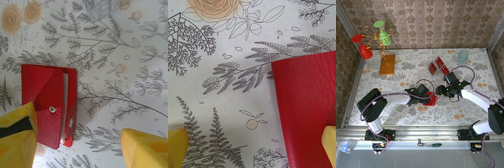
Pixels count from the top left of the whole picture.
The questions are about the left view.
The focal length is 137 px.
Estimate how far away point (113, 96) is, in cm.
15.5
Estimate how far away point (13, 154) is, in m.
0.063
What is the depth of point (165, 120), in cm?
13.7
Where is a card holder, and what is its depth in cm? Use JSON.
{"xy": [46, 101], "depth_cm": 17.6}
